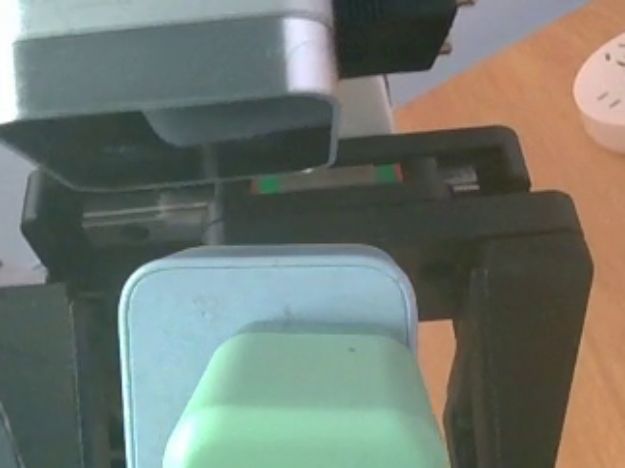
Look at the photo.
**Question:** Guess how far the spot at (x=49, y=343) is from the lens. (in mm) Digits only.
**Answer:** 136

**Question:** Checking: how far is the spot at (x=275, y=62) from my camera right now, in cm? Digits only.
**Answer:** 8.6

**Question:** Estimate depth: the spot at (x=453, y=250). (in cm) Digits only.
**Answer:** 13.7

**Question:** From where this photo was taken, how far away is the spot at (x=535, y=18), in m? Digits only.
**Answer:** 0.692

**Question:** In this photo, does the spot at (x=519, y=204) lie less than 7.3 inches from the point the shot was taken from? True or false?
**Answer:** true

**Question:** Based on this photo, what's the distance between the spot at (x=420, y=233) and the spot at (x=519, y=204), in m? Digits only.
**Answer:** 0.020

